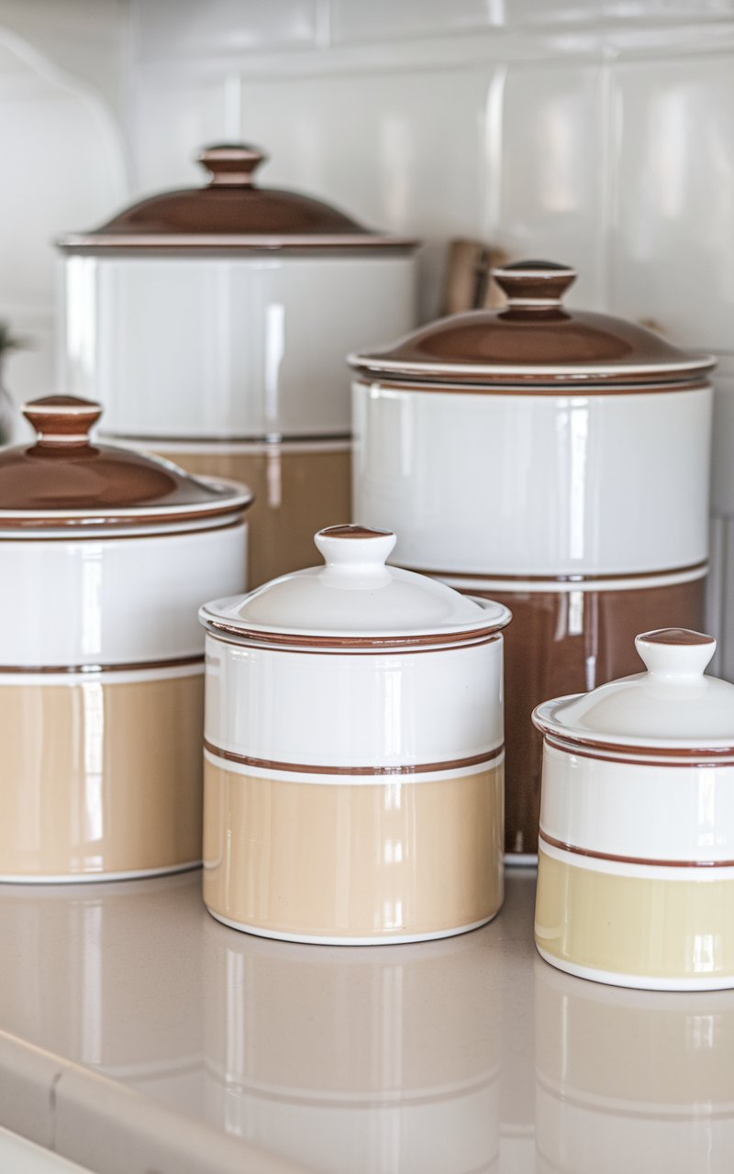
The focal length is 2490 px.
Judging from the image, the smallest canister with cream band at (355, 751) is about 15.8 cm long.
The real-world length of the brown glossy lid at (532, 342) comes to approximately 14.8 cm.
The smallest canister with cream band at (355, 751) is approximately 11.1 cm in width.
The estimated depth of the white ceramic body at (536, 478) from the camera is 101.1 cm.
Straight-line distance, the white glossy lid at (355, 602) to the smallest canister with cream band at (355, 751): 5.7 cm.
